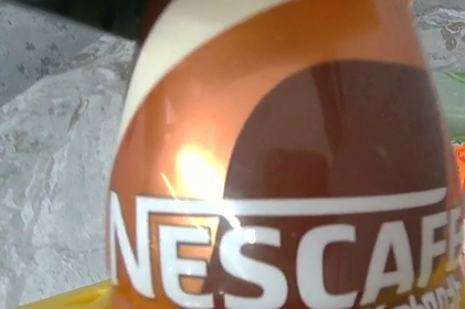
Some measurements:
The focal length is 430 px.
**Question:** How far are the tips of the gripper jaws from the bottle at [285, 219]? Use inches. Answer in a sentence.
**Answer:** The bottle at [285, 219] sits 1.7 in from the gripper's fingertips.

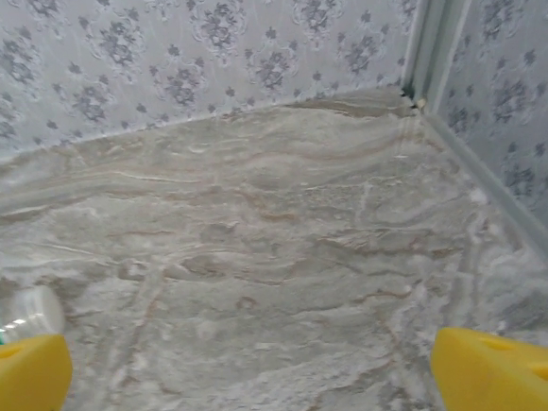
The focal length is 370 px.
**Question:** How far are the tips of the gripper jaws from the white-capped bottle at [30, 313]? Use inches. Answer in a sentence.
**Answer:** The white-capped bottle at [30, 313] sits 8.5 in from the gripper's fingertips.

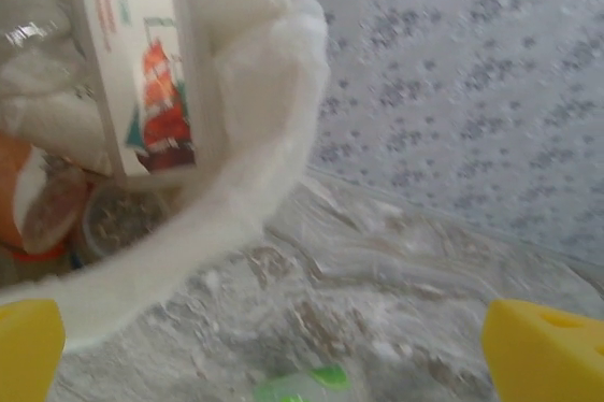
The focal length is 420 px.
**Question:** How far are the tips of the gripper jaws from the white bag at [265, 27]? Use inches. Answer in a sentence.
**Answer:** The white bag at [265, 27] sits 6.2 in from the gripper's fingertips.

